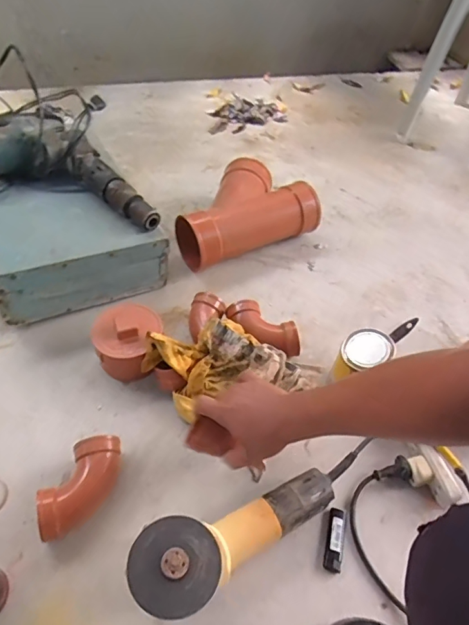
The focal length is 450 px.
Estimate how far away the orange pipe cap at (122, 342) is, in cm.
74.5
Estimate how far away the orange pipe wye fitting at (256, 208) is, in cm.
99.0
